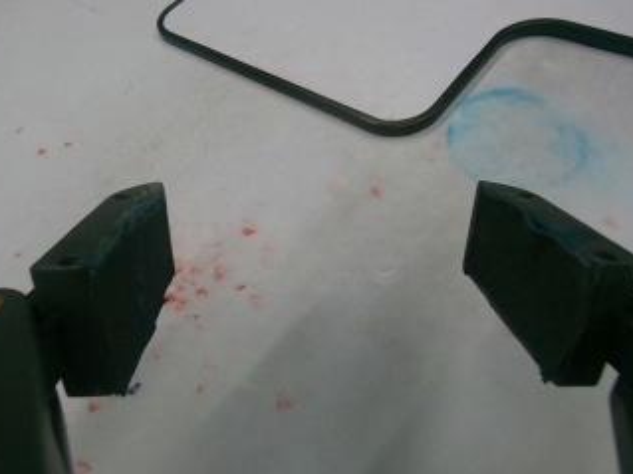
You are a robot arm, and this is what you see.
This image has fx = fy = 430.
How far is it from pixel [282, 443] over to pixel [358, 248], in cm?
roughly 6.0 cm
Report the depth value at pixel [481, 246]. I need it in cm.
Approximately 10.3 cm.
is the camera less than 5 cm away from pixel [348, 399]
Nope.
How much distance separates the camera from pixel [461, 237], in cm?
That's 13.5 cm.
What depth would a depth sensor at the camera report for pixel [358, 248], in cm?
Depth: 13.7 cm.
